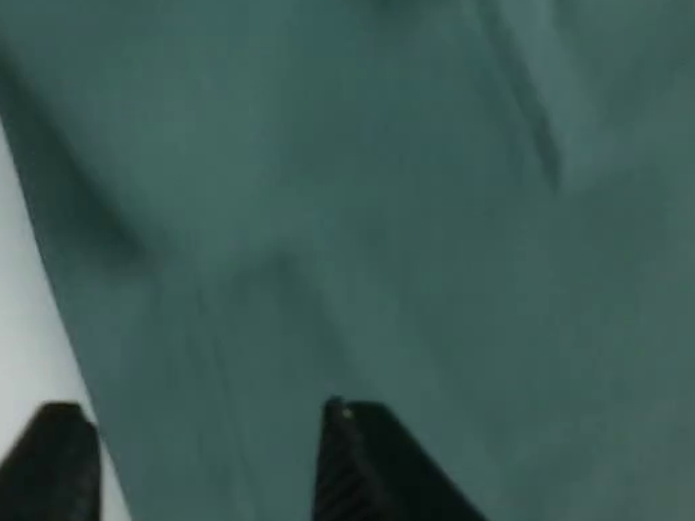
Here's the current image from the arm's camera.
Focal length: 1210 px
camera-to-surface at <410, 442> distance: 4.2 inches
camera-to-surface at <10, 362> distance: 7.3 inches
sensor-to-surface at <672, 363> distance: 8.2 inches
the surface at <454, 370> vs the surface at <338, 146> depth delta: 1.1 inches
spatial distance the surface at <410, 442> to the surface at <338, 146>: 2.9 inches
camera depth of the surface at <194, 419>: 8.0 inches
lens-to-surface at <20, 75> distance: 6.2 inches
